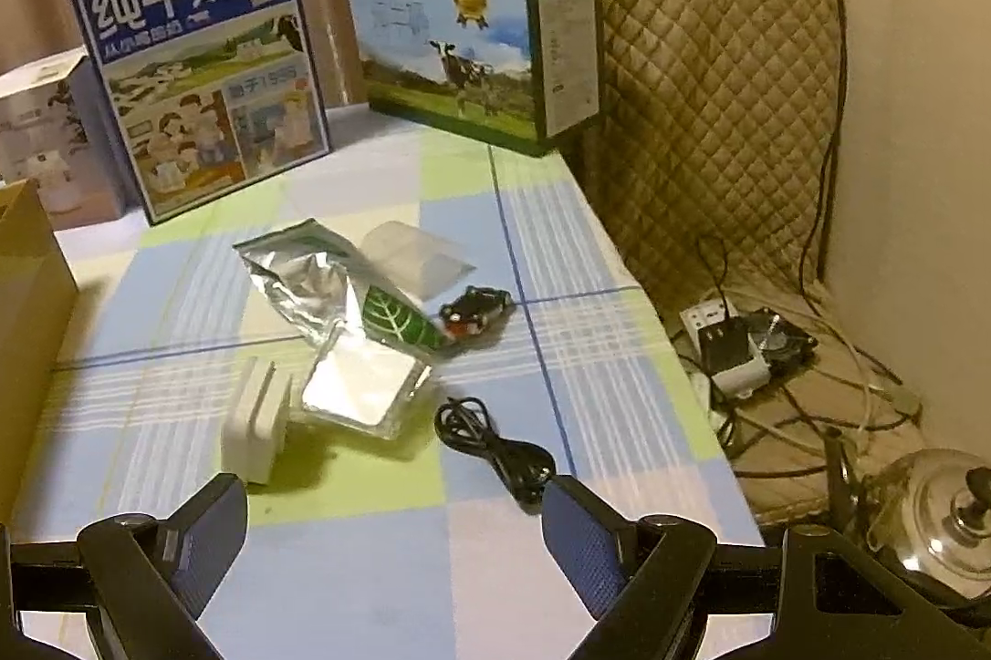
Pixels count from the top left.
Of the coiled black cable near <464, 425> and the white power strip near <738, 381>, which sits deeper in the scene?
the white power strip
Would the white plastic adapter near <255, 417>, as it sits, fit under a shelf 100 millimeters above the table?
yep
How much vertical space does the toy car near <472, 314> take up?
about 22 millimeters
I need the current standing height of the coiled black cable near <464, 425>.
about 20 millimeters
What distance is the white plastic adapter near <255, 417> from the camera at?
about 376 millimeters
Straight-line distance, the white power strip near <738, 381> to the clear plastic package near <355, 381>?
about 557 millimeters
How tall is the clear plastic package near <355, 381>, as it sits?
about 41 millimeters
